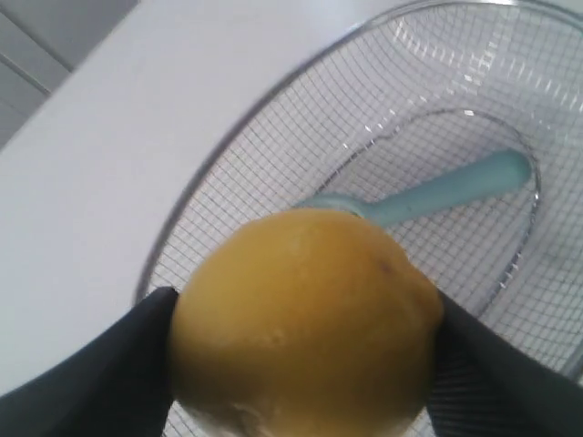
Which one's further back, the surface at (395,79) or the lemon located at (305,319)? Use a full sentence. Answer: Comparing the lemon located at (305,319) and the surface at (395,79), the more distant object is the surface at (395,79).
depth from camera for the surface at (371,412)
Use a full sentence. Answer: The z-distance from the camera to the surface at (371,412) is 65 mm.
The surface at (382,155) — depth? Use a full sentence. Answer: The image puts the surface at (382,155) at a depth of 308 mm.
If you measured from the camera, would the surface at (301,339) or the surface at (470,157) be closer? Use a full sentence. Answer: Looking at the surface at (301,339) and the surface at (470,157), the camera sits closer to the surface at (301,339).
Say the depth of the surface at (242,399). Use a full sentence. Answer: Seen from the camera, the surface at (242,399) lies at a depth of 68 mm.
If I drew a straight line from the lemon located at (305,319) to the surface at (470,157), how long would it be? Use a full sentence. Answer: The segment joining the lemon located at (305,319) and the surface at (470,157) has a length of 233 mm.
